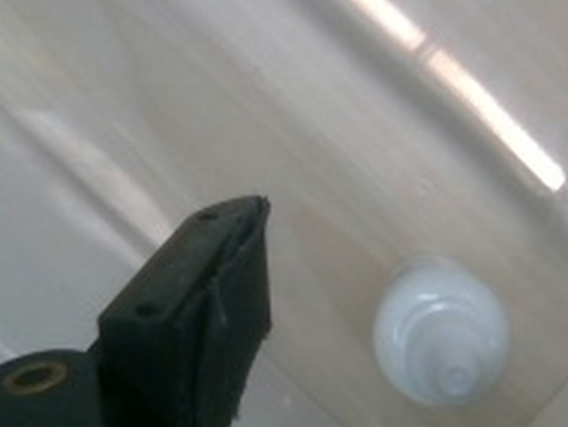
The point at 25,58 is less than 0.5 metres from camera, true? (yes/no)
Answer:
yes
Tell me how far into the scene the point at 371,299 sits, measured from the camera. (Unit: m)
Answer:
roughly 0.201 metres
I'd like the distance from the camera to the point at 371,10. (Unit: m)
Answer:
roughly 0.199 metres
If you measured straight from the point at 184,10 to the point at 332,356 with a ruler, what would you get (m)?
Answer:
roughly 0.115 metres
is the point at 290,287 closer than 0.09 metres to the camera
(yes/no)
Answer:
no
Is the separation between the point at 184,10 and the camera under 0.3 metres? (yes/no)
Answer:
yes
How much distance lies between the point at 25,58 and the point at 371,299, point to point (m)?
Answer:
roughly 0.128 metres
